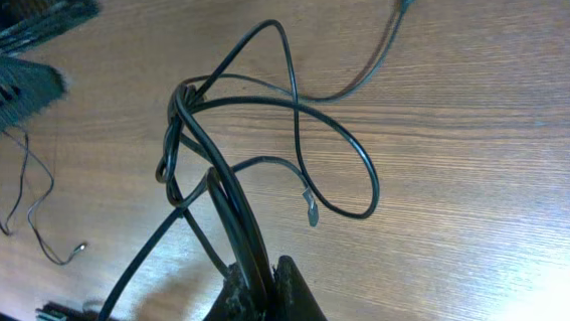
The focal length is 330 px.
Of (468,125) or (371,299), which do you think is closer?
(468,125)

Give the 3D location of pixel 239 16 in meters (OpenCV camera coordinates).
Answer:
(-0.054, -0.172, 0.383)

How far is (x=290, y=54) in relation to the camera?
0.36 m

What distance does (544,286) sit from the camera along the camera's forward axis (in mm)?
292

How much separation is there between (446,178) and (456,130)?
0.05m

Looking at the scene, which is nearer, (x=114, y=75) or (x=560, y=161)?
(x=560, y=161)

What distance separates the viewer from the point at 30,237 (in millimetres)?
615

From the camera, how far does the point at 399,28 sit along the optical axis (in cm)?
31.5

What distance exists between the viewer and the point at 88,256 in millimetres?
546

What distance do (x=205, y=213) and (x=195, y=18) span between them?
0.837 feet

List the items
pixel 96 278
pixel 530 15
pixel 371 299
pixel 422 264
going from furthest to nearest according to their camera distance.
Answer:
pixel 96 278, pixel 371 299, pixel 422 264, pixel 530 15

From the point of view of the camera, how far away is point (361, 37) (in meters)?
0.33

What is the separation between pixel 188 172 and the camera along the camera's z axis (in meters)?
0.44

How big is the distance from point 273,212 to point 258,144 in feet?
0.27

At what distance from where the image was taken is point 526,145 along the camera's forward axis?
0.29 metres

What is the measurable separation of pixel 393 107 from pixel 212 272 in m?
0.31

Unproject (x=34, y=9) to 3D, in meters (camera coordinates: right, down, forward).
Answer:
(-0.145, -0.088, 0.180)

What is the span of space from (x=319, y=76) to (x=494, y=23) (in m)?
0.16

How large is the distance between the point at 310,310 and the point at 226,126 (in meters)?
0.36

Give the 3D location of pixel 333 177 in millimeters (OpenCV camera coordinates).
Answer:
(52, 18, 358)

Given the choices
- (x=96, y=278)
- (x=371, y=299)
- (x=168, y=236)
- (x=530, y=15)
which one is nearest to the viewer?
(x=530, y=15)

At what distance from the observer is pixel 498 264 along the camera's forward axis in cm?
30.4

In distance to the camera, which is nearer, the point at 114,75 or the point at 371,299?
the point at 371,299
